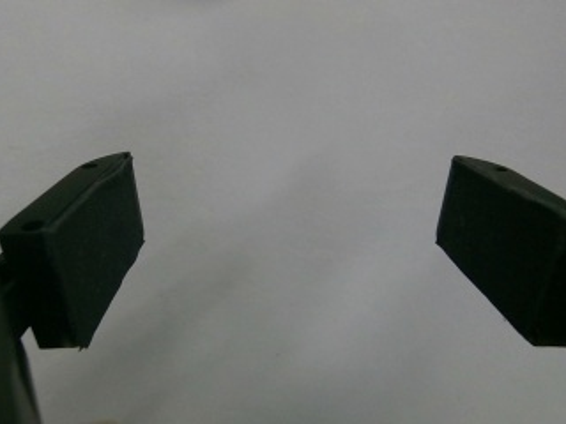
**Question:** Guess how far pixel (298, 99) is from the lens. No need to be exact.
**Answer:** ~0.19 metres

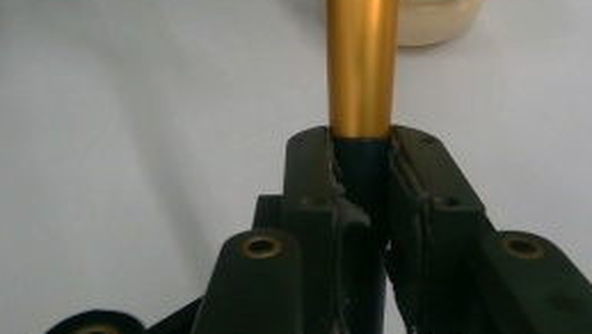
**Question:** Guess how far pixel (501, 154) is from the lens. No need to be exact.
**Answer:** ~0.25 metres

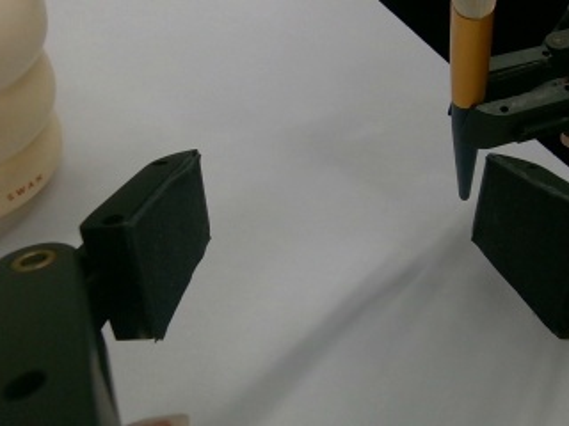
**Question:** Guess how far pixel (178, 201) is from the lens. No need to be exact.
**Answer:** ~0.09 metres

